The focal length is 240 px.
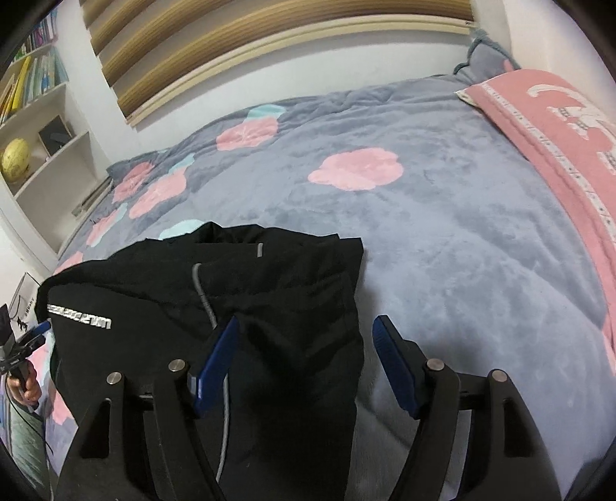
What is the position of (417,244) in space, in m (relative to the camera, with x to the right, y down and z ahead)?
(0.128, -0.014, 0.250)

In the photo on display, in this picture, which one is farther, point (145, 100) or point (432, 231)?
point (145, 100)

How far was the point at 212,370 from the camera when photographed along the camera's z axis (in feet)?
0.237

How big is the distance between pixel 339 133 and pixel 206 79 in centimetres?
59.1

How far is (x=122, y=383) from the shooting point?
0.055m

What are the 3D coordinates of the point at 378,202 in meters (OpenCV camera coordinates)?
(0.099, -0.073, 0.310)

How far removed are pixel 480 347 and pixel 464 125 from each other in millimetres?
478

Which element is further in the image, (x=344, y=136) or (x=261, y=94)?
(x=261, y=94)

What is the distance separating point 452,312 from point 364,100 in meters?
0.621

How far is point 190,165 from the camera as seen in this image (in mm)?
627

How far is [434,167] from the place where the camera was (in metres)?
0.325

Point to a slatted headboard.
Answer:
(269, 34)

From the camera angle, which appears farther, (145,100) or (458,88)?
(145,100)

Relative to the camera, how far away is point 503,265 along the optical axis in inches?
7.62

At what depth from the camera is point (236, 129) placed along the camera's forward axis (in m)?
0.679

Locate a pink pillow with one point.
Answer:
(562,127)

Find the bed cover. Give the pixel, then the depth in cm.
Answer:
(442, 239), 24.3 cm

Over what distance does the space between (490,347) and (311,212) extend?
281 mm

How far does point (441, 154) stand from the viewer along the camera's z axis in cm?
34.1

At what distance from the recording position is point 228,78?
633 millimetres
